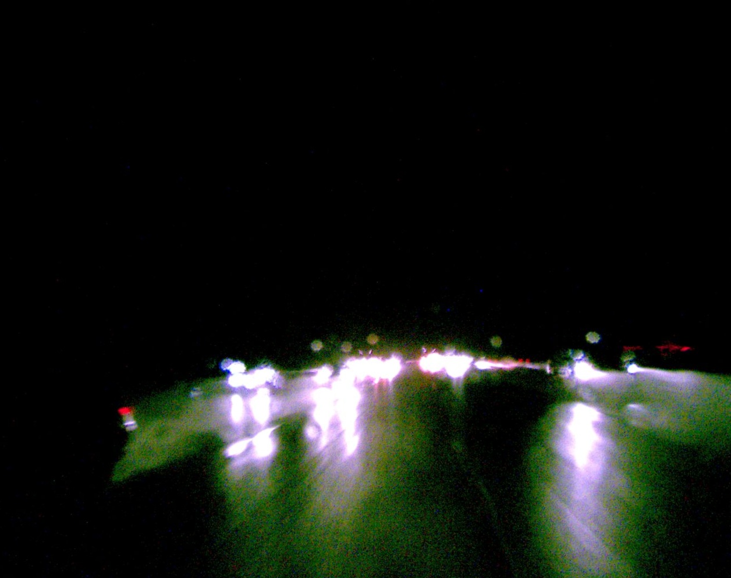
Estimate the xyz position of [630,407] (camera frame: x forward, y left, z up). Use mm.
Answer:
(13928, -7271, -3199)

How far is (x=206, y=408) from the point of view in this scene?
64.2 feet

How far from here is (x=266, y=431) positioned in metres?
12.5

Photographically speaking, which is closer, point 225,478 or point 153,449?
point 225,478

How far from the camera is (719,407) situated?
13254mm

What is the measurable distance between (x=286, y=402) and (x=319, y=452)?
11.3 meters

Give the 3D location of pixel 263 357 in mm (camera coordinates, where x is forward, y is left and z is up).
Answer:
(65217, 12599, -8227)

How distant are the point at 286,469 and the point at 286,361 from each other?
67.2 m

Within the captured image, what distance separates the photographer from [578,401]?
16341mm

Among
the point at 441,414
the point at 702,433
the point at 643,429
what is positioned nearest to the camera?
the point at 702,433

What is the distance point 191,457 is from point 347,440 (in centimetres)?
297

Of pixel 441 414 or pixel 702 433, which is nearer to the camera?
pixel 702 433

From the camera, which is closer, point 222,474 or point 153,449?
point 222,474

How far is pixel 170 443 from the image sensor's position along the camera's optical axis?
10.9m

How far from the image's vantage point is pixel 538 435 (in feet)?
32.7

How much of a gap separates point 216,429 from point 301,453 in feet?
14.2

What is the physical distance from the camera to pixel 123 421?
740 centimetres

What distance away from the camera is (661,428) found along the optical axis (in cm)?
1036

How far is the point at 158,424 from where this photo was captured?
48.7ft

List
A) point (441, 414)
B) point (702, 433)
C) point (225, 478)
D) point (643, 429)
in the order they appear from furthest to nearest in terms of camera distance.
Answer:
point (441, 414), point (643, 429), point (702, 433), point (225, 478)

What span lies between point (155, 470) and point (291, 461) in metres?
2.08

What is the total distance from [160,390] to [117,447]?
88.1ft

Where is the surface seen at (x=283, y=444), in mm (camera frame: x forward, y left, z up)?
(10272, 1659, -3031)
